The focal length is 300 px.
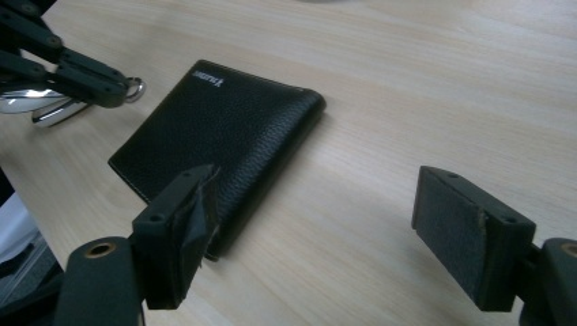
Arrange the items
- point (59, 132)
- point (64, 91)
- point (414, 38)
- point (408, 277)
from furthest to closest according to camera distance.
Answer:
point (59, 132)
point (64, 91)
point (414, 38)
point (408, 277)

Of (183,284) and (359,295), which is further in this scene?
(359,295)

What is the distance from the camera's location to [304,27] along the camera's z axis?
20.3 cm

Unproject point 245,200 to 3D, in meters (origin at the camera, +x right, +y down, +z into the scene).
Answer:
(-0.021, 0.019, 0.149)

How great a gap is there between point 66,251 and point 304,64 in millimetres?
201

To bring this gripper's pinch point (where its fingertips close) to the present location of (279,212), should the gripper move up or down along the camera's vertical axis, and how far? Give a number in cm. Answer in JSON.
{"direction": "down", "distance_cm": 1.9}

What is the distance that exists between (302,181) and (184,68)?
5.82 inches

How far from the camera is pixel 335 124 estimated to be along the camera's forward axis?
16.2cm

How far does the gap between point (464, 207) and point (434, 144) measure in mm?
71

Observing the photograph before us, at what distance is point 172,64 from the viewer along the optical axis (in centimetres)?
24.4

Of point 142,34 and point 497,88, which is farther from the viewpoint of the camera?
point 142,34

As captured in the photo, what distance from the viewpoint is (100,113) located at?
0.830ft

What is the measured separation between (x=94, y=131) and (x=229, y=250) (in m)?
0.175

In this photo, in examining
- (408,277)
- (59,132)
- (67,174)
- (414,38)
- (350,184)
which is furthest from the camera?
(59,132)

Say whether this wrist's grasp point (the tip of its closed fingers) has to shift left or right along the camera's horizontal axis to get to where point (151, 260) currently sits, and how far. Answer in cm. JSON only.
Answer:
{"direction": "left", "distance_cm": 3.9}

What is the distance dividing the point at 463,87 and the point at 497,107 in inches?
0.72

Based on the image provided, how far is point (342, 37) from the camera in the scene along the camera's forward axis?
18.7 cm

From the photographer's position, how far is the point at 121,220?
0.622 feet

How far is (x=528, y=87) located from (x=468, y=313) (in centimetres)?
10.2

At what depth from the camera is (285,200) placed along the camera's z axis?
15.3 cm

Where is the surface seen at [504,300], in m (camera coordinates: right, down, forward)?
(0.050, 0.032, 0.067)

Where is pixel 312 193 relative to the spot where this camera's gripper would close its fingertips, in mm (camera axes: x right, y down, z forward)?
(3, 9, 37)

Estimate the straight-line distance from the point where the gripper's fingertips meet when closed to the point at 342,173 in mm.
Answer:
40

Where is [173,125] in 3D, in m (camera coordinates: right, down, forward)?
(-0.073, -0.024, 0.189)

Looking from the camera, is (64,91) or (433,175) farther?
(64,91)

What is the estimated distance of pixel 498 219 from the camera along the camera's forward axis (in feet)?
0.208

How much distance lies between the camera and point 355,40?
0.596 ft
